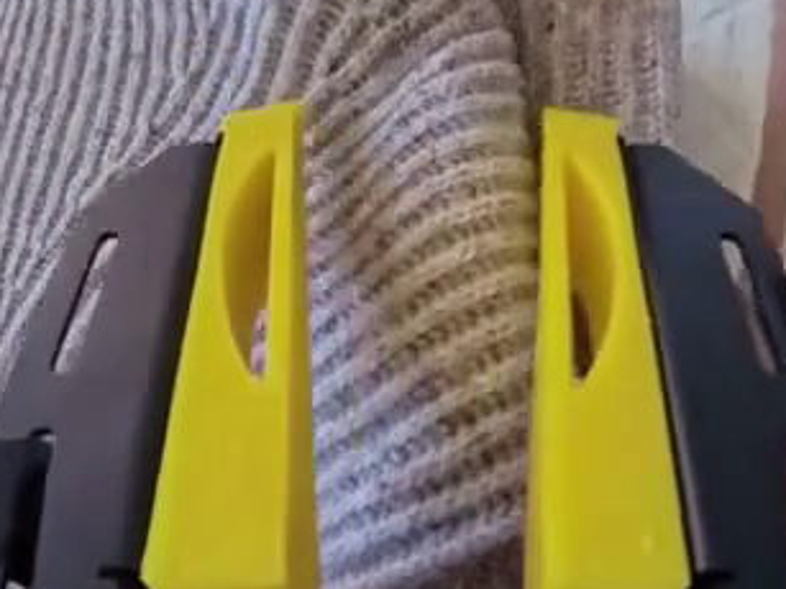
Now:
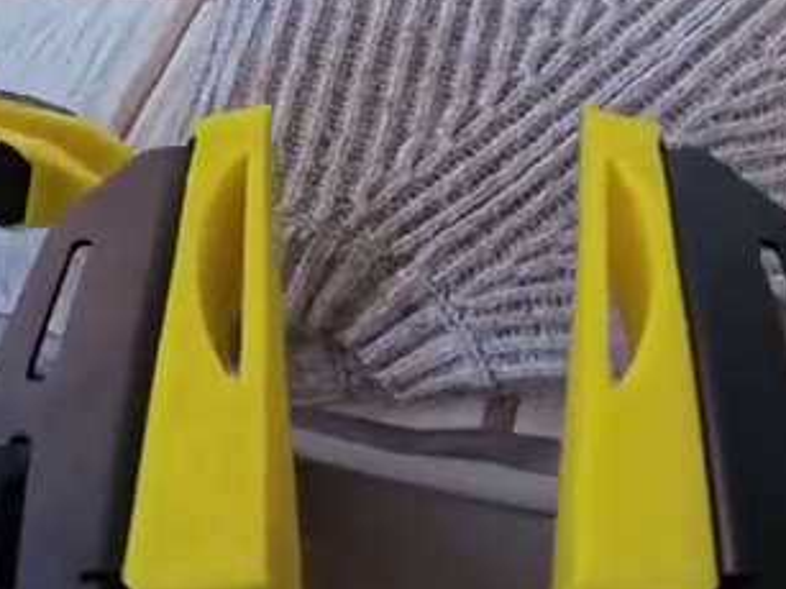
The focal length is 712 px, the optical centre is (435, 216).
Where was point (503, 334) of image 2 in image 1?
out of view
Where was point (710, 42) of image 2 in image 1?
hidden
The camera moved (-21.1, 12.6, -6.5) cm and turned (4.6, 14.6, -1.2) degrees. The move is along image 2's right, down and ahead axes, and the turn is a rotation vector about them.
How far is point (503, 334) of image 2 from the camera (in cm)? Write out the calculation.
In image 1: out of view, so can't triangulate
Estimated depth ~ 22.3 cm
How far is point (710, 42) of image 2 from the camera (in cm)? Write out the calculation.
In image 1: hidden, so can't triangulate
Estimated depth ~ 20.4 cm
